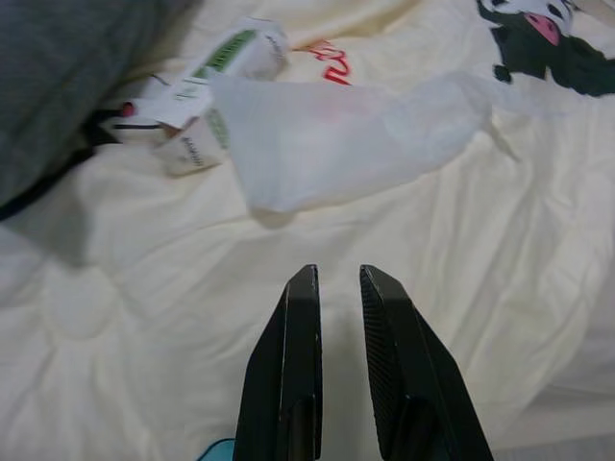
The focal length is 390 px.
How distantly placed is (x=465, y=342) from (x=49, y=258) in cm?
22.2

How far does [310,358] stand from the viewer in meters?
0.073

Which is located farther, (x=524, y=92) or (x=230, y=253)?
(x=524, y=92)

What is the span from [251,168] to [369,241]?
0.075 m

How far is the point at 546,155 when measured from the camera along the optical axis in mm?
277

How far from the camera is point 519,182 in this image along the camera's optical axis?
25.3 cm

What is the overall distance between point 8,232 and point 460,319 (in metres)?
0.237

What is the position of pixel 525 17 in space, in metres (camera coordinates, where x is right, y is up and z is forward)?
(0.192, 0.185, 0.345)

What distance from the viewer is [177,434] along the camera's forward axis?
19.6cm

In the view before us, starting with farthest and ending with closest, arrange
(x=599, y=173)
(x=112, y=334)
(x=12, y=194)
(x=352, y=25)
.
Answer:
1. (x=352, y=25)
2. (x=599, y=173)
3. (x=112, y=334)
4. (x=12, y=194)

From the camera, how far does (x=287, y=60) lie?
29.9 cm

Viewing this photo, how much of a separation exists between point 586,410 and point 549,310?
12.1 centimetres

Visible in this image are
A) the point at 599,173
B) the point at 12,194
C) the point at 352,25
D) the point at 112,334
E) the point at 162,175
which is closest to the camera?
the point at 12,194

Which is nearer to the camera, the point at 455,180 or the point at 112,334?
the point at 112,334

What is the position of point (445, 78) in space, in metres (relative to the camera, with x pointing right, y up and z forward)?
(0.099, 0.108, 0.284)

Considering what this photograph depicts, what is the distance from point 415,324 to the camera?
81mm

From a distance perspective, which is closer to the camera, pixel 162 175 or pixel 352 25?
pixel 162 175

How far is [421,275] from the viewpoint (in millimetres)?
212

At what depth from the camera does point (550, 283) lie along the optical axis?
233 mm

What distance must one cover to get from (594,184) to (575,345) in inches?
4.60

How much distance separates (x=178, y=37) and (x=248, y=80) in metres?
0.088

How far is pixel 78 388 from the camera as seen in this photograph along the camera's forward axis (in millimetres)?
183

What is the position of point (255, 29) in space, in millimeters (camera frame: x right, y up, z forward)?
(-40, 141, 279)
